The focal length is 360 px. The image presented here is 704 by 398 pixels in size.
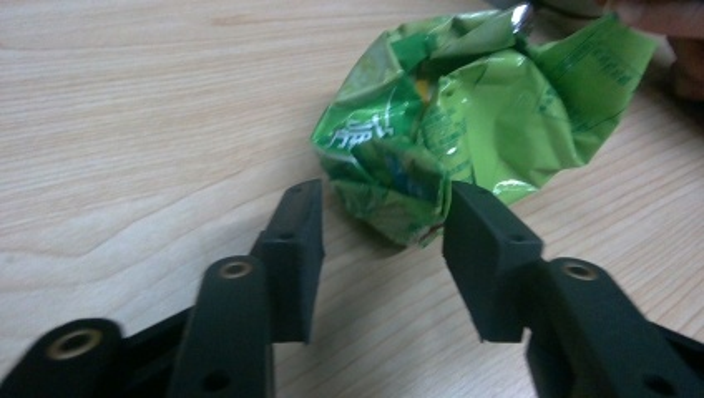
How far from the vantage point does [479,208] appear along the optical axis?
0.278 ft

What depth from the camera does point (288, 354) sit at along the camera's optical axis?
0.364 feet

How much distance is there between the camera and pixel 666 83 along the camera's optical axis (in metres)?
0.220

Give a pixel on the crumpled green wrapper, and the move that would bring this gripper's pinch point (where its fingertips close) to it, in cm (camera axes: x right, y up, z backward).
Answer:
(465,125), offset (2.2, 2.8, 1.3)

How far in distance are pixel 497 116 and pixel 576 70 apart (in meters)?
0.024

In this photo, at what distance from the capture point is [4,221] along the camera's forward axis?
0.118 meters

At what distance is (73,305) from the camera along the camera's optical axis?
4.27 inches

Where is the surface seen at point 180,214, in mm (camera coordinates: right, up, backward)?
(-61, -5, -128)

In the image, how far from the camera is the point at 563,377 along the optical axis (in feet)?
0.199

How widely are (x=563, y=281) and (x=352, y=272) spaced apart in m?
0.075

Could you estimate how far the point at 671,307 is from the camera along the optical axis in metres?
0.141

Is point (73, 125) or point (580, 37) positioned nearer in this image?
point (580, 37)

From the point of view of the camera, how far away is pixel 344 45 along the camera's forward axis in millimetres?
190

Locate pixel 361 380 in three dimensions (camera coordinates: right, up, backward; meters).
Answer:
(0.003, -0.056, -0.110)

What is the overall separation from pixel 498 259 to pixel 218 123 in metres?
0.124

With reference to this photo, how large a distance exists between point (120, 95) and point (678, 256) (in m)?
0.248

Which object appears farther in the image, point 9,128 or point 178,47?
point 178,47

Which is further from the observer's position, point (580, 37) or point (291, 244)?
point (580, 37)
